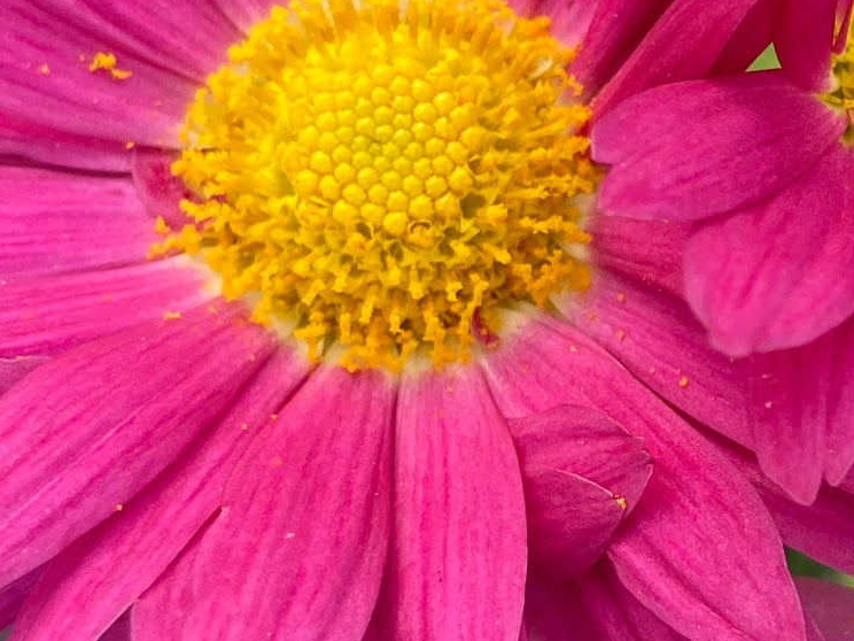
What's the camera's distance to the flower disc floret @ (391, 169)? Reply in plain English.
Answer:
The camera is 11.4 centimetres from the flower disc floret @ (391, 169).
